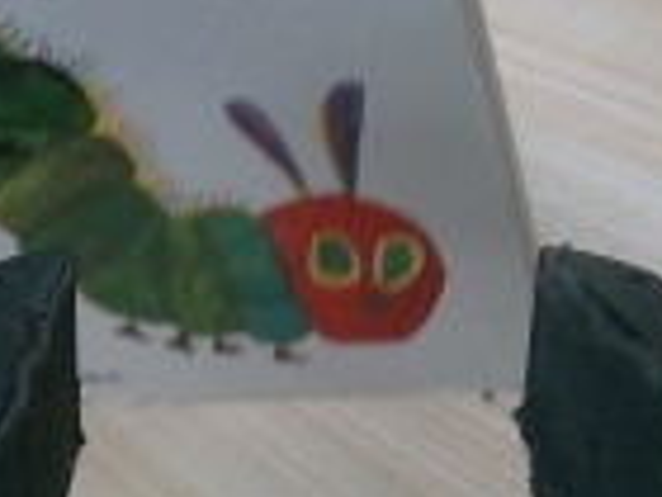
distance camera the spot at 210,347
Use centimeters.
roughly 20cm
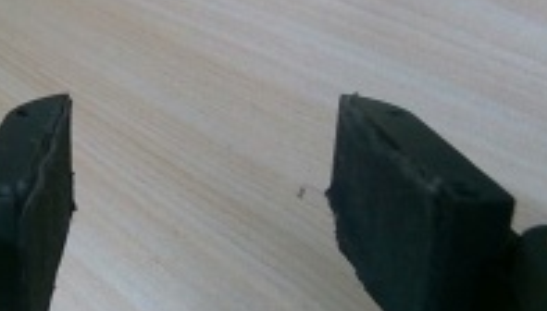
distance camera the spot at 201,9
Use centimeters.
roughly 21cm
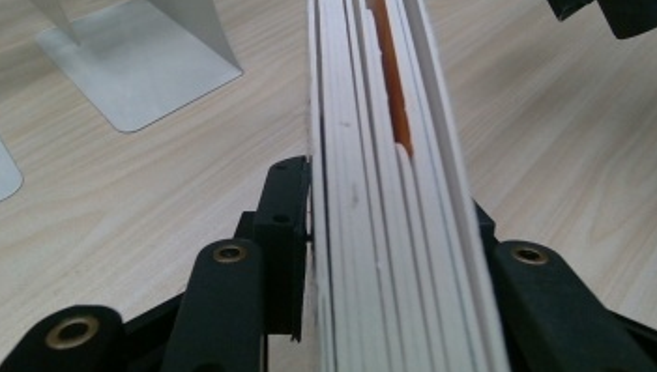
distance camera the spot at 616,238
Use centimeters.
roughly 20cm
